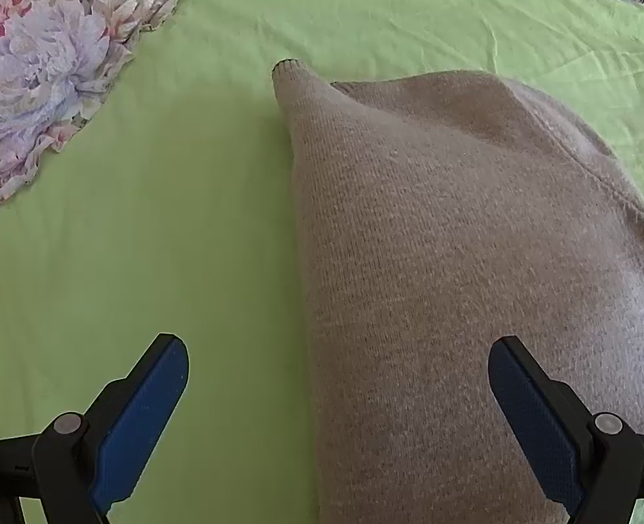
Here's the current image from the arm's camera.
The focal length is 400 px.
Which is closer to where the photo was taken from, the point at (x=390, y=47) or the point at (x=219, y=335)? the point at (x=219, y=335)
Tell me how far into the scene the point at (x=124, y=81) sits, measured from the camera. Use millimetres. 380 millimetres
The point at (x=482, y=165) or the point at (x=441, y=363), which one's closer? the point at (x=441, y=363)
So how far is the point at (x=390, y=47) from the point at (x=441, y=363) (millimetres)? 328 millimetres
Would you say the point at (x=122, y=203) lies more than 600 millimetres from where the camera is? no
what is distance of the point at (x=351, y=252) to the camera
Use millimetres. 181 millimetres
